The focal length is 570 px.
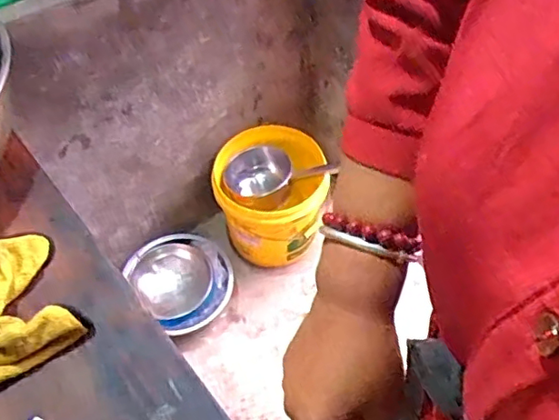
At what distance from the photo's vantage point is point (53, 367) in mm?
520

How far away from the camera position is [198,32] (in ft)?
3.65

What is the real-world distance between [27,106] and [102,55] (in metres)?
0.15

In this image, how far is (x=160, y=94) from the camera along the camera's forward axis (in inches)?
45.27

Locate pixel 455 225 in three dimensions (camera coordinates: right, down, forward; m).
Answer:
(0.065, 0.006, 0.213)

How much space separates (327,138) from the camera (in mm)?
1510

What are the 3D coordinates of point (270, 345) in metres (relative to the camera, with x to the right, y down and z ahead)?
(-0.022, 0.316, 1.356)

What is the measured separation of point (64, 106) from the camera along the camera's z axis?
101.6 cm

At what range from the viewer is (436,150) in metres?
0.23

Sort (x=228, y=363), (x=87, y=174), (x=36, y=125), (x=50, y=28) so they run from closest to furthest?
1. (x=50, y=28)
2. (x=36, y=125)
3. (x=87, y=174)
4. (x=228, y=363)

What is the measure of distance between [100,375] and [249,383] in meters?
0.82

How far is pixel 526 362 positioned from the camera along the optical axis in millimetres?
180

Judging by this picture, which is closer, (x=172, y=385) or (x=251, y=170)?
(x=172, y=385)

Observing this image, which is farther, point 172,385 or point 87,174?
point 87,174

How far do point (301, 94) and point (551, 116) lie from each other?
1272mm

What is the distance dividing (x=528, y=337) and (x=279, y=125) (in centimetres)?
128.0

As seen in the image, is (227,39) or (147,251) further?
(147,251)

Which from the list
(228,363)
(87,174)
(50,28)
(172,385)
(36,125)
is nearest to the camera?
(172,385)

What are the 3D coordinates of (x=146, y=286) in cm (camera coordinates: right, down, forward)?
(-31.1, 17.9, 134.9)

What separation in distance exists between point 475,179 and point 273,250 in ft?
3.98

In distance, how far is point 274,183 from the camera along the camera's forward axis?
1463 mm

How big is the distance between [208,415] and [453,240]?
355mm

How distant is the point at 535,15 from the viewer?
0.18 metres
